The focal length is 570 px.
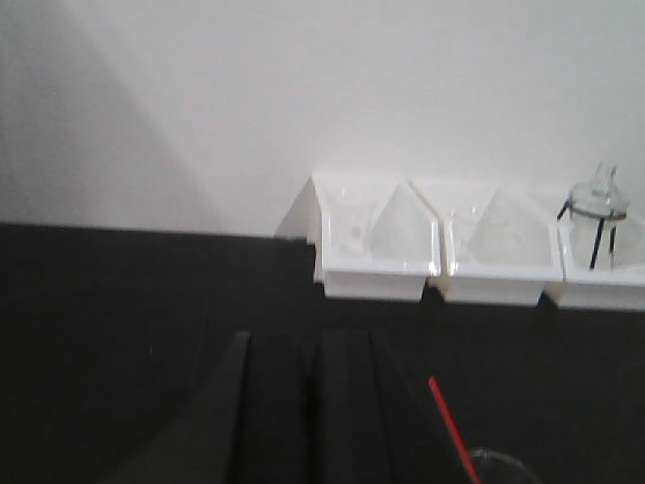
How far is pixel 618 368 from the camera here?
670mm

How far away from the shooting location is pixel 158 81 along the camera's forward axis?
810 millimetres

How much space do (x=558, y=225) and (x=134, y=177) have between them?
0.611 m

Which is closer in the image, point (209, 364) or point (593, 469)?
point (593, 469)

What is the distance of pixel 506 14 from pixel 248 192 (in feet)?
1.520

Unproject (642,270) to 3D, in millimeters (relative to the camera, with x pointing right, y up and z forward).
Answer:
(432, -38, 792)

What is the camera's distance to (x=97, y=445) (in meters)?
0.475

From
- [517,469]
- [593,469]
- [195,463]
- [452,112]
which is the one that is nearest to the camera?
[195,463]

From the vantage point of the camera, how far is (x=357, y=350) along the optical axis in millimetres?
110

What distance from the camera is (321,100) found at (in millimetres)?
849

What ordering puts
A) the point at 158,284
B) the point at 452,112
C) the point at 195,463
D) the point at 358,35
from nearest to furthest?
the point at 195,463 → the point at 158,284 → the point at 358,35 → the point at 452,112

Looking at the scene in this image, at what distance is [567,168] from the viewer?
94.1cm

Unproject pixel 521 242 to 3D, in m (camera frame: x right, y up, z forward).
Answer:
(0.278, -0.001, 0.810)

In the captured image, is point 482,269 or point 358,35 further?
point 358,35

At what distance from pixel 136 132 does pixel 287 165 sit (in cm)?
23.0

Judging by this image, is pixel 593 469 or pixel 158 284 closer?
pixel 593 469

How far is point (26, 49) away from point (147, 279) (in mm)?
362

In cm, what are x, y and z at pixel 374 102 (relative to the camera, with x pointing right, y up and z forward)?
(7.8, 21.1, 85.9)

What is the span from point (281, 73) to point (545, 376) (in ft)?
1.742

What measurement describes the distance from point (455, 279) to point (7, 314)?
1.763ft

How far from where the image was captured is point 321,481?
0.077 meters

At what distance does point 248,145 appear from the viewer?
0.861 m

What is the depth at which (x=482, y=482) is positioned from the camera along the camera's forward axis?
1.373 ft
